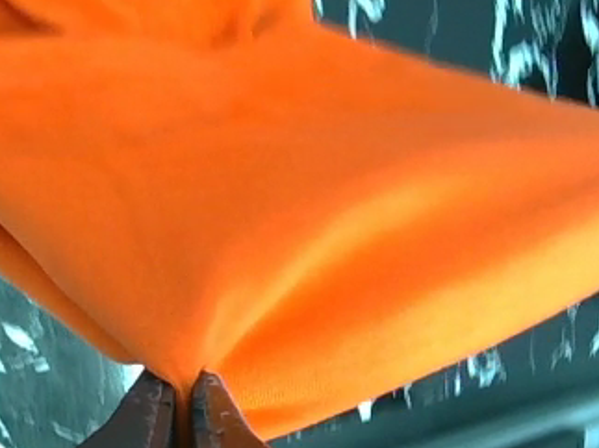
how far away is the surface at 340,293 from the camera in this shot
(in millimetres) 173 millimetres
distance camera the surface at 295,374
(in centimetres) 15.6 centimetres
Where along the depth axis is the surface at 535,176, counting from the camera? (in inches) 8.6 inches
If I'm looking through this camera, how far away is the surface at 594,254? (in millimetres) 218 millimetres
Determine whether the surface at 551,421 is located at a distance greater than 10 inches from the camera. Yes
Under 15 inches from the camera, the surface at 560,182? Yes
